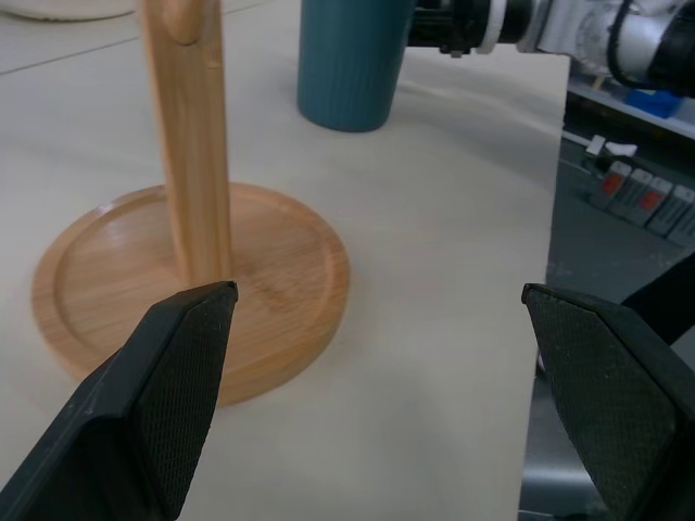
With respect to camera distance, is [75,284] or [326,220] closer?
[75,284]

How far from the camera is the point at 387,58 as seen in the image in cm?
29.2

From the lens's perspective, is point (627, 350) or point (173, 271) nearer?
point (627, 350)

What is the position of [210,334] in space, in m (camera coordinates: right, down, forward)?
(-0.027, 0.015, 0.086)

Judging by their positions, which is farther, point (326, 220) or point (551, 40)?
point (551, 40)

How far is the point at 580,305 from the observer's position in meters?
0.082

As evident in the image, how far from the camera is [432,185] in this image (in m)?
0.290

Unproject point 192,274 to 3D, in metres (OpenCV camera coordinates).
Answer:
(-0.062, 0.005, 0.172)

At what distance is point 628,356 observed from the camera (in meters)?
0.067

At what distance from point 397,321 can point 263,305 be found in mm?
62

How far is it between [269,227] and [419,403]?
108mm

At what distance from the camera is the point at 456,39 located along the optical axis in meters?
0.350

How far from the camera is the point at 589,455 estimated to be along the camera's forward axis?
77 millimetres

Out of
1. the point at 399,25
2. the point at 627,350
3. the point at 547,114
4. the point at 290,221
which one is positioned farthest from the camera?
the point at 547,114

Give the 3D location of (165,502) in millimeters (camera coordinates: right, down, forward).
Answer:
(-28, 37, 65)

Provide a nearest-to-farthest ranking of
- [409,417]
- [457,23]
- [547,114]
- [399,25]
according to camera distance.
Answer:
[409,417]
[399,25]
[457,23]
[547,114]

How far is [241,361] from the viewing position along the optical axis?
15.9cm

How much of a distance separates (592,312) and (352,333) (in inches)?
4.75

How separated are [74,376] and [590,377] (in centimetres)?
15.9

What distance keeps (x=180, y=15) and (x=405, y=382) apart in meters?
0.146

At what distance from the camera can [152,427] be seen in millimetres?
62

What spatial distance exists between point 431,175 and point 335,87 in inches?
3.56

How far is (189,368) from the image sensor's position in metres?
0.074
